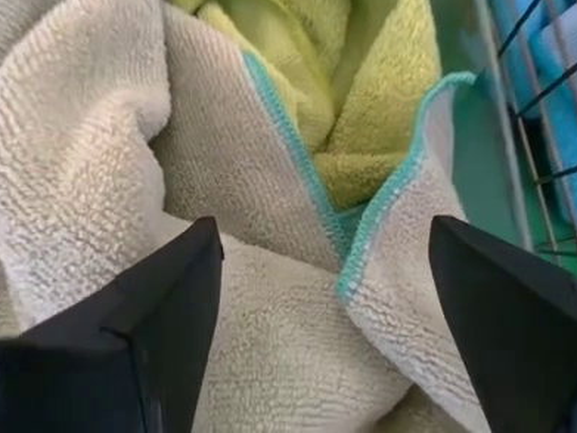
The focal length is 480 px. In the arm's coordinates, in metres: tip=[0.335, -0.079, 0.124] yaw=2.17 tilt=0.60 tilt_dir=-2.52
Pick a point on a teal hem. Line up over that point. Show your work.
Teal hem: at (287, 124)
Spot straight below the gripper: (311, 260)
Offset right in the picture ≈ -0.008 m
Offset up in the picture ≈ 0.044 m
Picture right, in the arm's axes = (cos(yaw), sin(yaw)) = (cos(2.17), sin(2.17)) = (-0.564, 0.826)
Picture up, in the arm's axes = (-sin(yaw), cos(yaw)) = (-0.826, -0.564)
Move = offset right × picture right + offset up × picture up = -0.008 × (-0.564, 0.826) + 0.044 × (-0.826, -0.564) = (-0.032, -0.031) m
Target = tip + move = (0.335, -0.079) + (-0.032, -0.031) = (0.303, -0.110) m
Distance to move = √((-0.032)² + (-0.031)²) = 0.045 m
Lined up before moving (within 0.02 m)? 0.045 ≥ 0.02, so no
